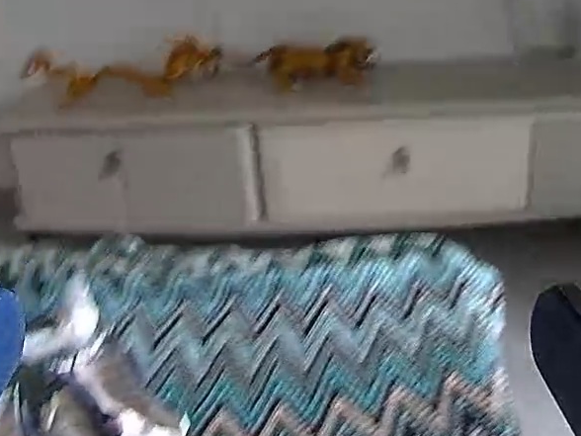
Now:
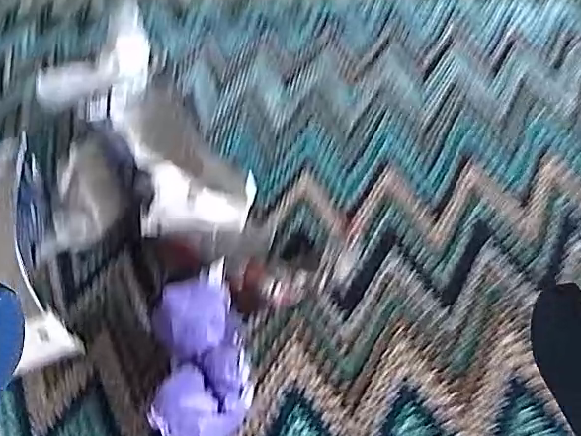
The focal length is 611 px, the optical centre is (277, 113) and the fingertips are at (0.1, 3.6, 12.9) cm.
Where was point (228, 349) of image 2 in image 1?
out of view
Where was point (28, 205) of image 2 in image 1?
[25, 435]
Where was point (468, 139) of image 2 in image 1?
[337, 378]
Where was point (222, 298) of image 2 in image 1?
out of view
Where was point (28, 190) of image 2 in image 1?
[22, 425]
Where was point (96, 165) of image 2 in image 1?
[72, 409]
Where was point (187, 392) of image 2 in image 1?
out of view
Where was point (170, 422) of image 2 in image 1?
out of view
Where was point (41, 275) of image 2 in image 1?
out of view
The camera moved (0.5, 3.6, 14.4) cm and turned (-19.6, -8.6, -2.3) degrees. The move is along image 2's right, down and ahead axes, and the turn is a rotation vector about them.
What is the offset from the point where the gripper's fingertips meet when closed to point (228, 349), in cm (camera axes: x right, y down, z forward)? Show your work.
In image 1: out of view, so can't triangulate
Estimated depth ~ 21.6 cm
Right of the camera ~ -1.8 cm
Down from the camera ~ 8.8 cm
From the fingertips = (right, down, depth) - fingertips = (-1.8, 8.8, 21.6) - (0.1, 3.6, 12.9) = (-1.9, 5.2, 8.7) cm
If I closed now, would that point be between the fingertips? no
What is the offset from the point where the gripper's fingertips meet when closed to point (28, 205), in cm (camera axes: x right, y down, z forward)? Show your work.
In image 1: (25, 435)
Lens distortion: too large to triangulate
Estimated depth ~ 28.7 cm
Right of the camera ~ -12.5 cm
Down from the camera ~ 4.6 cm
From the fingertips = (right, down, depth) - fingertips = (-12.5, 4.6, 28.7) - (0.1, 3.6, 12.9) = (-12.6, 1.0, 15.8) cm
If I closed now, would that point be between the fingertips? no
